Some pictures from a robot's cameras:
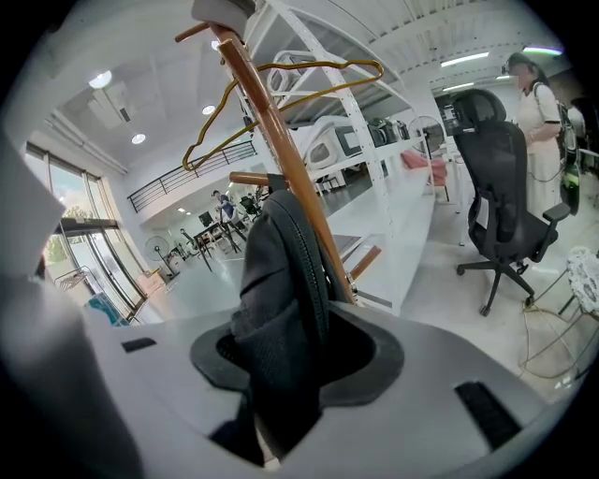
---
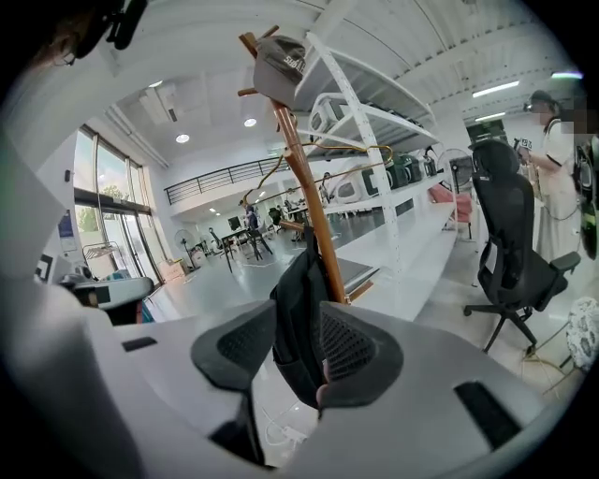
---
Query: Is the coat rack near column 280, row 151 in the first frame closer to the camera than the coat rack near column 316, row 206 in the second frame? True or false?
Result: true
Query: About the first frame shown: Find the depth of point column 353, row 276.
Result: 250 millimeters
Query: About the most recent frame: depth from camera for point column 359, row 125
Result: 457 millimeters
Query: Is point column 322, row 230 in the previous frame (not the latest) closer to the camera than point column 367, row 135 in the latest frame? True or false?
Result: true
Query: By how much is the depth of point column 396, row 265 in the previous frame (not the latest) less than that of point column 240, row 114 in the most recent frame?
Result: 3596 millimeters
